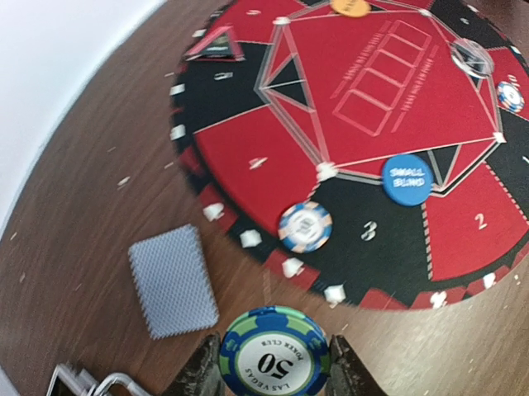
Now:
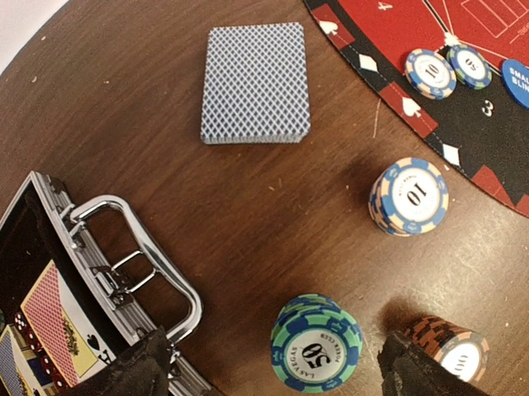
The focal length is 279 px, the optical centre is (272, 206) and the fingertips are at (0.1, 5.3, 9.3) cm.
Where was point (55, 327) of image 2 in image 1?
out of view
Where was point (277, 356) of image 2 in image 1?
out of view
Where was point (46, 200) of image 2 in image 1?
[75, 386]
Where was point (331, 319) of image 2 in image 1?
out of view
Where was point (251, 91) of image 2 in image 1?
[170, 297]
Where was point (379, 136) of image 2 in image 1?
[273, 299]
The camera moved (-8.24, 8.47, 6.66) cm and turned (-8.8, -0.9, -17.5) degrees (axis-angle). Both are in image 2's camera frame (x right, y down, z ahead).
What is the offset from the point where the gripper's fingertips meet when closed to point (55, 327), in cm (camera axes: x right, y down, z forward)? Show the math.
In image 1: out of view, so can't triangulate
Estimated depth ≈ 13.6 cm
Right of the camera ≈ -14.6 cm
Down from the camera ≈ 8.2 cm
From the fingertips = (right, down, depth) - fingertips = (-14.6, 8.2, 13.6) - (0.1, 5.3, 9.3) = (-14.7, 2.9, 4.3) cm
If I closed now, would that point be between the fingertips? no
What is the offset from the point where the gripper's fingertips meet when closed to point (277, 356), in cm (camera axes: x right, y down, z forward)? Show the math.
In image 1: out of view, so can't triangulate
Estimated depth ≈ 11.3 cm
Right of the camera ≈ 0.2 cm
Down from the camera ≈ 6.8 cm
From the fingertips = (right, down, depth) - fingertips = (0.2, 6.8, 11.3) - (0.1, 5.3, 9.3) = (0.1, 1.5, 2.0) cm
If I closed now, would that point be between the fingertips? no
